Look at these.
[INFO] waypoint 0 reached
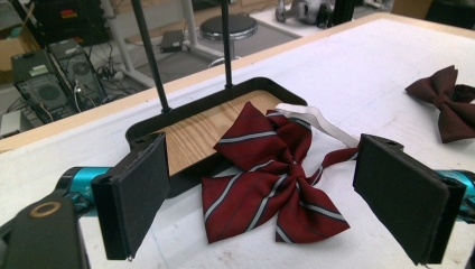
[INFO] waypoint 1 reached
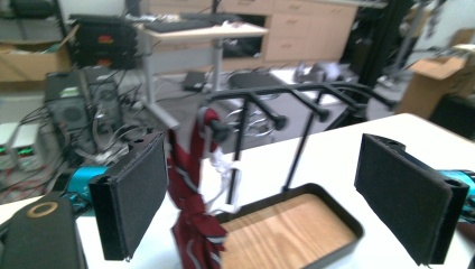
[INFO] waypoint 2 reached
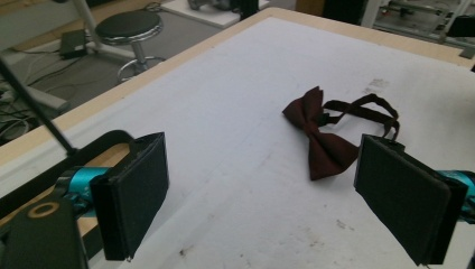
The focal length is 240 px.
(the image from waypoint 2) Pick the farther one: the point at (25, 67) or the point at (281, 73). the point at (25, 67)
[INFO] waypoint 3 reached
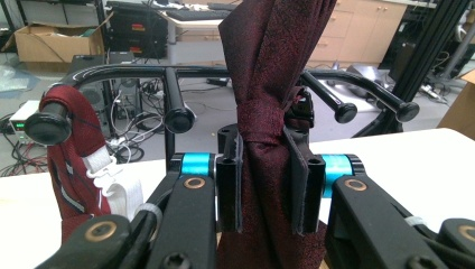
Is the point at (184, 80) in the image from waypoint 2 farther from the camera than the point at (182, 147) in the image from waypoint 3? no
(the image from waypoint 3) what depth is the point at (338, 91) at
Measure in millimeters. 2312 millimetres
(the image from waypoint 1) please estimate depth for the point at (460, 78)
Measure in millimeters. 1843 millimetres
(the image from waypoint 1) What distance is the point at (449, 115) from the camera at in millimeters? 1812 millimetres
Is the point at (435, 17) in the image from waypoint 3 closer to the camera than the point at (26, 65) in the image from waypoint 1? yes
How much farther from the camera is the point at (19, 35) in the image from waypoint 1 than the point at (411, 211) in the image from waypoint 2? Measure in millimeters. 2117 millimetres
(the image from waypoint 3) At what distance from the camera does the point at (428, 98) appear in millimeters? 2633 millimetres
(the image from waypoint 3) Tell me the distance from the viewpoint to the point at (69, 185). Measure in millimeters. 125 millimetres
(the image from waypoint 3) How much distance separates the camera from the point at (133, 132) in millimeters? 1424 millimetres
